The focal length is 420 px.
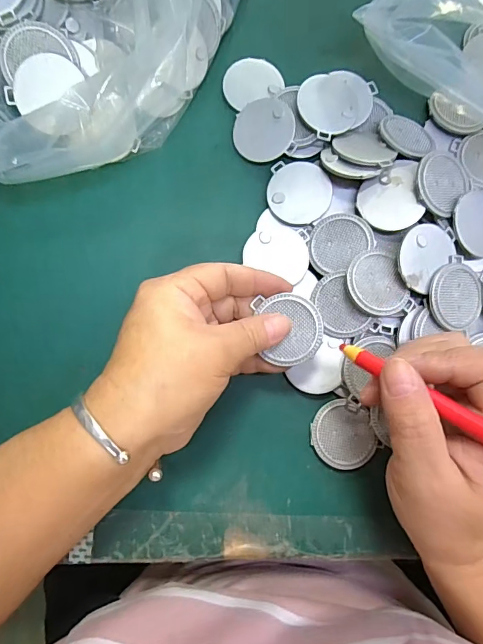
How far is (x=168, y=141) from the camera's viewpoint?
11.13 inches

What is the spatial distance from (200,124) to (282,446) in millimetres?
217

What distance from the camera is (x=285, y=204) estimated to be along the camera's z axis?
270 millimetres

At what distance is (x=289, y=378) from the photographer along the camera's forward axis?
10.29 inches

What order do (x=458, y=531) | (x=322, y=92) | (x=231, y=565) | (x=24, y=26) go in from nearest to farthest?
(x=458, y=531)
(x=24, y=26)
(x=322, y=92)
(x=231, y=565)

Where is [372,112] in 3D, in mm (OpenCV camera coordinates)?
(88, -141, 285)

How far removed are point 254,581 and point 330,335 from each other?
0.557ft

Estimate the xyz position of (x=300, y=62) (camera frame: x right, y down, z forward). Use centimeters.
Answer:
(4.1, -18.1, 29.7)

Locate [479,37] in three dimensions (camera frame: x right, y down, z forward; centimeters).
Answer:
(16.8, -20.1, 29.9)

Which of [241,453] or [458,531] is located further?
[241,453]

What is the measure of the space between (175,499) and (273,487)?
0.059m

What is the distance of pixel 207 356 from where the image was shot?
19.6cm

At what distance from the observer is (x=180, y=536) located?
24.7 centimetres

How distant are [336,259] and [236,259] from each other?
0.063 meters

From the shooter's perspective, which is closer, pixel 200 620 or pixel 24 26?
pixel 200 620

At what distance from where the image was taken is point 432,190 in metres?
0.256

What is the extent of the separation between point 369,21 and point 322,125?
2.88 inches

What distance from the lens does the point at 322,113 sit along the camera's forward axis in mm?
274

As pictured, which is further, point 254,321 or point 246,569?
point 246,569

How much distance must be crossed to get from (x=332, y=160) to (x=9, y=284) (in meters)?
0.215

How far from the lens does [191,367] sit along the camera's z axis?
0.192 m

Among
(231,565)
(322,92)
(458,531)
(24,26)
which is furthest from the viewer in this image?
(231,565)

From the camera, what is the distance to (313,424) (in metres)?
0.258
